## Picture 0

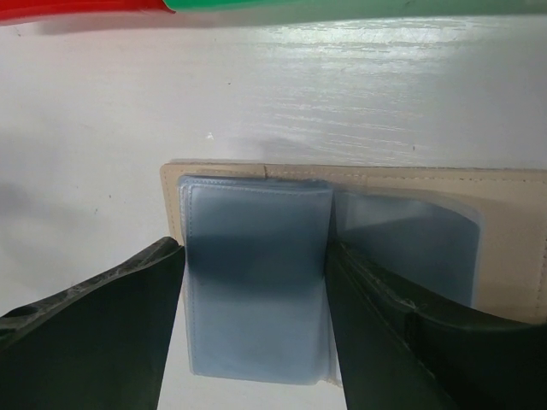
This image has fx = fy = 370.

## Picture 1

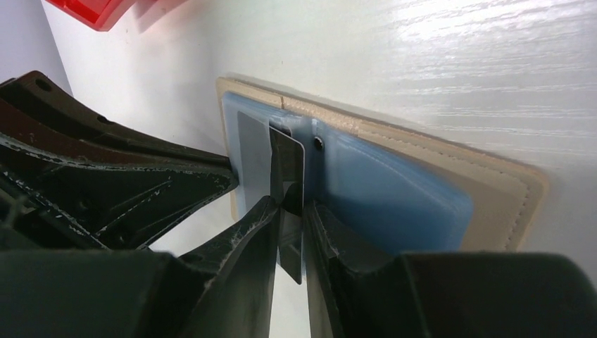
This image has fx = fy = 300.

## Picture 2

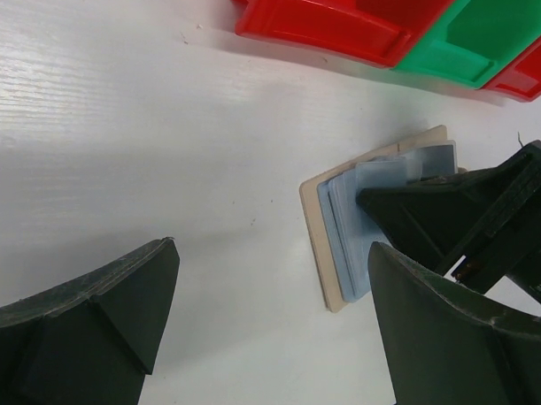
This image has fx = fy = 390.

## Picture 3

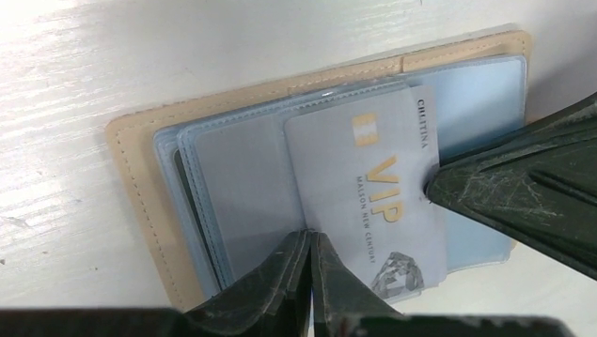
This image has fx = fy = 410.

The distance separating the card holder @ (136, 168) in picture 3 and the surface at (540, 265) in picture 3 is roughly 21.0 cm.
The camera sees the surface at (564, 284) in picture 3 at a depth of 22.9 cm.
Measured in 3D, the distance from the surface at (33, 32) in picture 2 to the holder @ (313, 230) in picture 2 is 19.1 cm.
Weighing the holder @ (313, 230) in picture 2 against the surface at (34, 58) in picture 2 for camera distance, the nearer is the surface at (34, 58) in picture 2.
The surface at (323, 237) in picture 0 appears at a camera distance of 14.8 cm.
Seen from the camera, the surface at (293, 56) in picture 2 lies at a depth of 24.1 cm.
